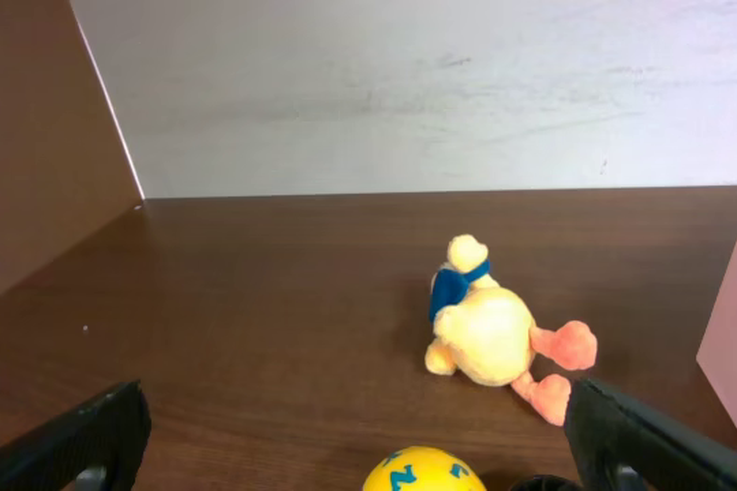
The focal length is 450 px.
Approach-axis distance from fingertips to the ball, please. Use inches. Digits only. 2.5
How far across, left or right, is the ball from the jaws in inches? right 1.1
up or down in the cam view to aim at the ball down
